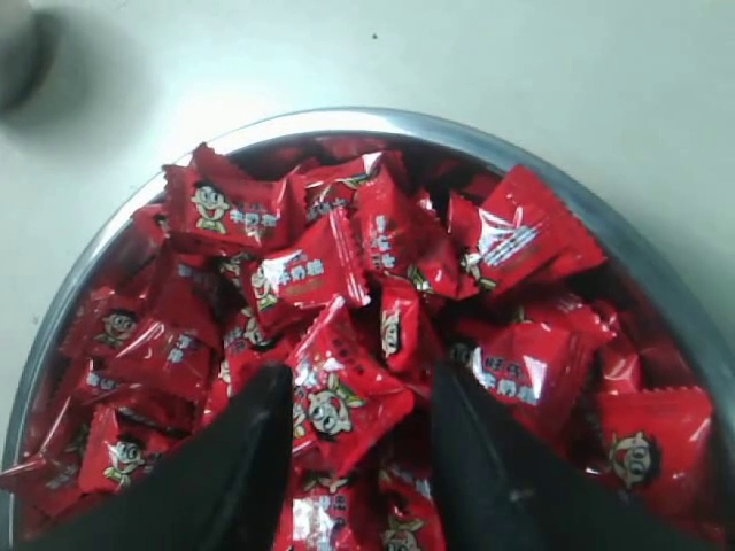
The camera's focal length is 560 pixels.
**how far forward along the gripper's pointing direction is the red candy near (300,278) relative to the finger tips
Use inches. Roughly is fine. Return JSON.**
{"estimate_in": 2}

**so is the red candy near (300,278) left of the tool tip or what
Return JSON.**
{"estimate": true}

